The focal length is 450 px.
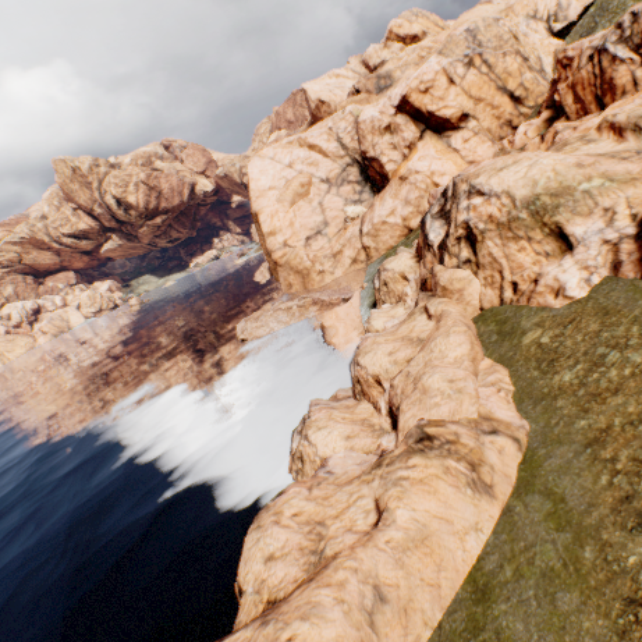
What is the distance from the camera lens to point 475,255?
25.0 meters

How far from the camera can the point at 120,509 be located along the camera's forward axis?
2931 cm

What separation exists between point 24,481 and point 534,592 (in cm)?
4220

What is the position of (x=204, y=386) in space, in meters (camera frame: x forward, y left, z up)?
(42.58, 10.32, -5.65)

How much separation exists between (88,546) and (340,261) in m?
41.0

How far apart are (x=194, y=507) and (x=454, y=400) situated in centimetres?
1588

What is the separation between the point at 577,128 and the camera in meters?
32.2

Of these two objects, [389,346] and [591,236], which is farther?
[389,346]

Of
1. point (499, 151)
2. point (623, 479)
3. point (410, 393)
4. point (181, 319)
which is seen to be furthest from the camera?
point (181, 319)

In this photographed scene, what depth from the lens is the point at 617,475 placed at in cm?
1223

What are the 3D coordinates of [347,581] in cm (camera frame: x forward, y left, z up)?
(1069, -67, -580)

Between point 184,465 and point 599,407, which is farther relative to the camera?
point 184,465

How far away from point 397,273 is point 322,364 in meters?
9.07

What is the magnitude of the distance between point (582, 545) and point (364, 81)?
7049 cm

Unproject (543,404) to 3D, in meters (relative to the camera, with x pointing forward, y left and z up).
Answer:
(16.23, -8.37, -3.08)

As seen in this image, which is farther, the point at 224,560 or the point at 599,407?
the point at 224,560

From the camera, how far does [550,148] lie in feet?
106

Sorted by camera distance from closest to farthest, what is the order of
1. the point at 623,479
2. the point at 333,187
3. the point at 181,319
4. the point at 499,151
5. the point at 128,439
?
the point at 623,479
the point at 128,439
the point at 499,151
the point at 333,187
the point at 181,319

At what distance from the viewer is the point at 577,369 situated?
641 inches

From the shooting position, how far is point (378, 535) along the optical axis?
12.0 meters

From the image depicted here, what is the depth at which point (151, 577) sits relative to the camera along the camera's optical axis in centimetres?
2228

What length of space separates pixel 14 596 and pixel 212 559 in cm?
1231

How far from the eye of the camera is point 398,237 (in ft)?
174
